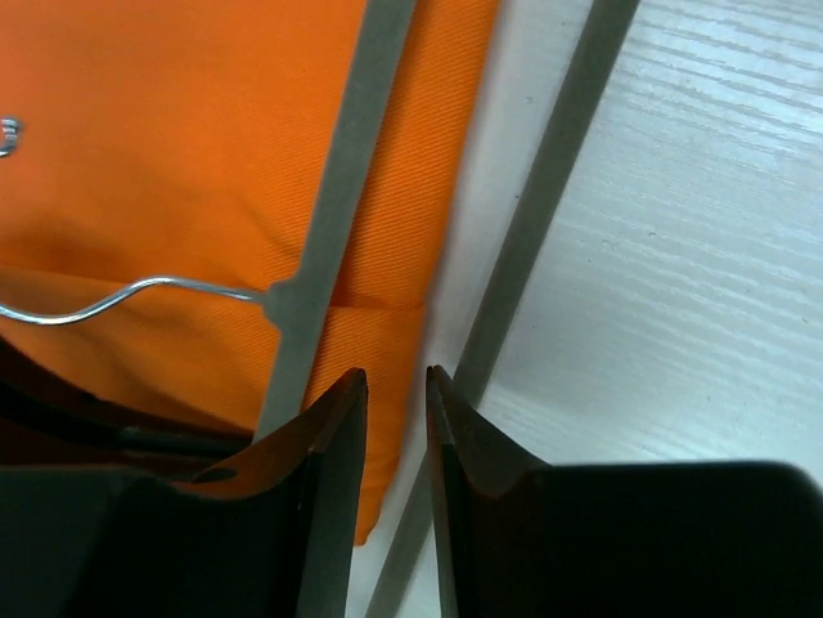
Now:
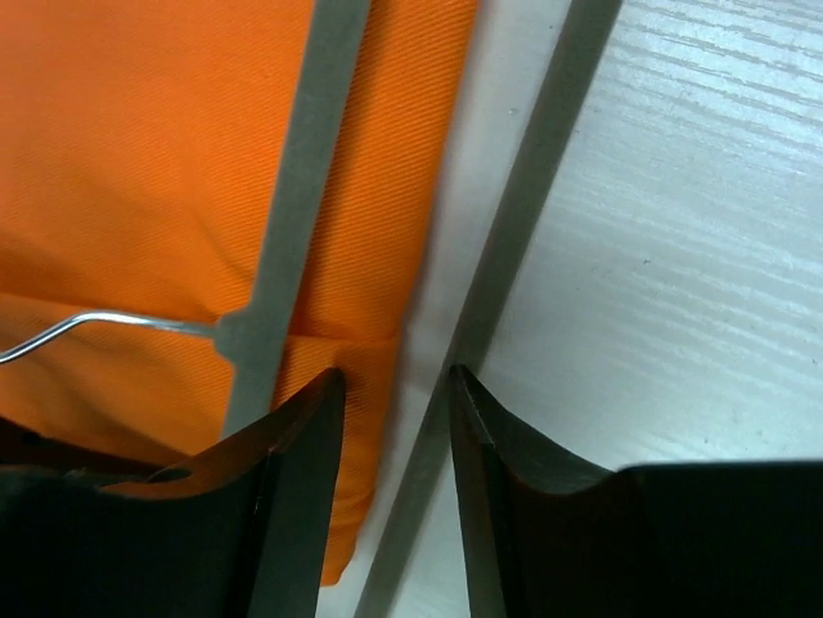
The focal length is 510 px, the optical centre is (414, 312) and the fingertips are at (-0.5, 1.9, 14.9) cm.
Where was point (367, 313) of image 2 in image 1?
[398, 285]
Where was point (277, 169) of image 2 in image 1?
[323, 151]
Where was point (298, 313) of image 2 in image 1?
[340, 284]
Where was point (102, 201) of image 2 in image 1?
[148, 189]
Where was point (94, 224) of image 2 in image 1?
[140, 211]
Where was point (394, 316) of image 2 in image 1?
[421, 288]
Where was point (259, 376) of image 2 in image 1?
[302, 343]
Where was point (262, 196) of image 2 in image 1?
[303, 178]
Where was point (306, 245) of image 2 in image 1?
[351, 218]
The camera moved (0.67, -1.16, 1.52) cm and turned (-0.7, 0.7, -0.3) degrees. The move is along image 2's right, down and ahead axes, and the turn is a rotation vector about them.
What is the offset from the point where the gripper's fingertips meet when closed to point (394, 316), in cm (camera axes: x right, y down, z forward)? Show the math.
Match in image 1: (421, 288)
Lens distortion: small
Corrected for the turn = (421, 288) rotated by (0.7, -0.7, 0.3) degrees = (415, 282)
Shift in y = 282 − 316 = -34 px
Pixels from centre = 282 − 312 = -30 px
Depth = (focal length × move down − pixels from centre × move ahead) ÷ shift = (510 × (-1.16) − (-30) × 1.52) ÷ (-34) = (-591.6 − (-45.6)) ÷ (-34) = -546 ÷ (-34) = 16.1 cm
Right of the camera = (x − centre x) × depth ÷ focal length = (394 − 414) × 16.1 ÷ 510 = -0.6 cm
Down from the camera = (y − centre y) × depth ÷ focal length = (316 − 312) × 16.1 ÷ 510 = 0.1 cm
From the fingertips = (right, down, depth) − fingertips = (-0.6, 0.1, 16.1) − (-0.5, 1.9, 14.9) = (-0.1, -1.8, 1.2) cm
If I closed now, would that point be between the fingertips? no
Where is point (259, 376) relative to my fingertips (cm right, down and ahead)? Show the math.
Match in image 1: (302, 343)
Lens distortion: small
Corrected for the turn = (302, 343) rotated by (0.7, -0.7, 0.3) degrees = (295, 336)
Shift in y = 336 − 376 = -40 px
Pixels from centre = 336 − 312 = 24 px
Depth = (focal length × move down − pixels from centre × move ahead) ÷ shift = (510 × (-1.16) − 24 × 1.52) ÷ (-40) = (-591.6 − 36.48) ÷ (-40) = -628.08 ÷ (-40) = 15.7 cm
Right of the camera = (x − centre x) × depth ÷ focal length = (259 − 414) × 15.7 ÷ 510 = -4.8 cm
Down from the camera = (y − centre y) × depth ÷ focal length = (376 − 312) × 15.7 ÷ 510 = 2.0 cm
From the fingertips = (right, down, depth) − fingertips = (-4.8, 2.0, 15.7) − (-0.5, 1.9, 14.9) = (-4.3, 0.1, 0.8) cm
If I closed now, would that point be between the fingertips? maybe
